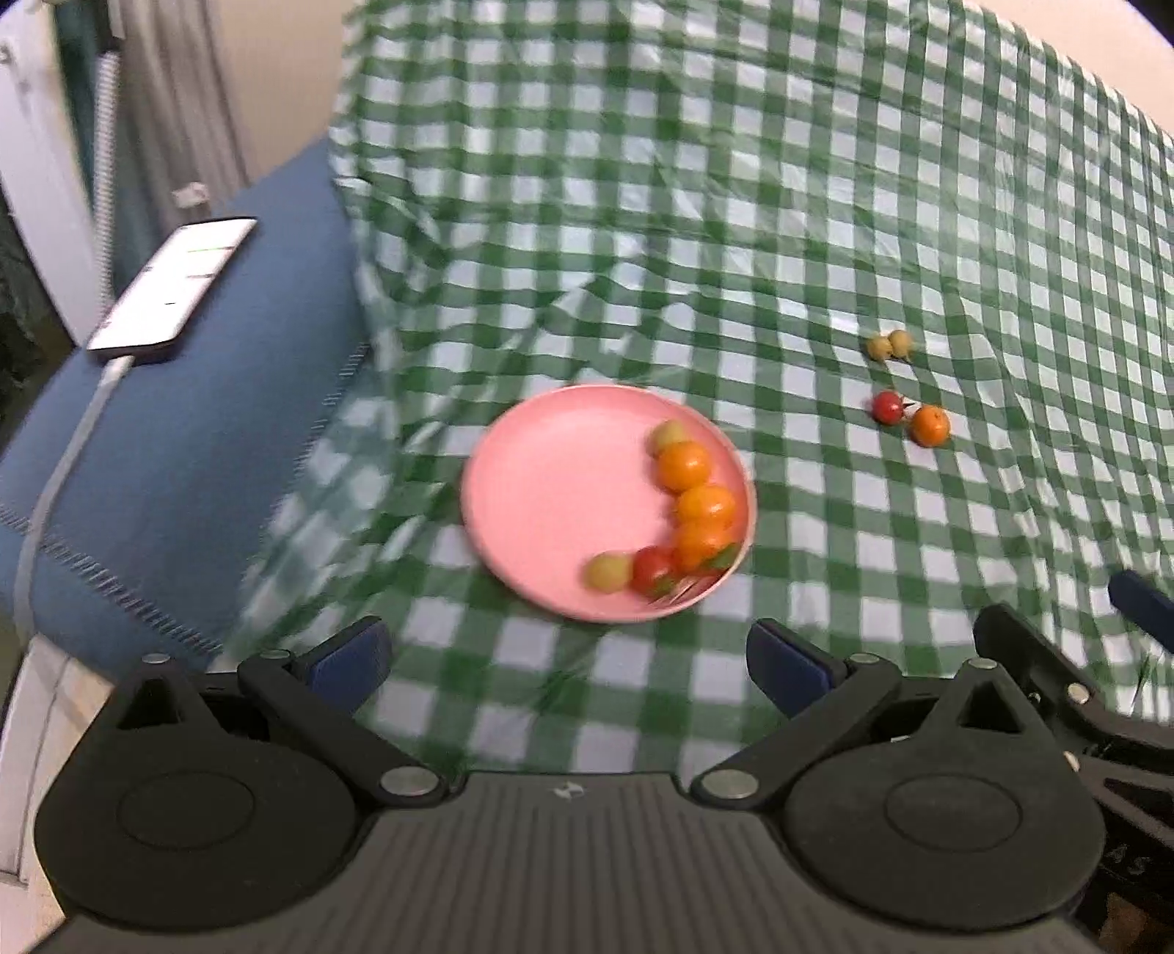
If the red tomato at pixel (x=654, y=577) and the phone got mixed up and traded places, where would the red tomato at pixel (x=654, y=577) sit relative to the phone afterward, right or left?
left
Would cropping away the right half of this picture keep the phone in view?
yes
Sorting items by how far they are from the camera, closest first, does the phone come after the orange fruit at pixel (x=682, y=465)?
no
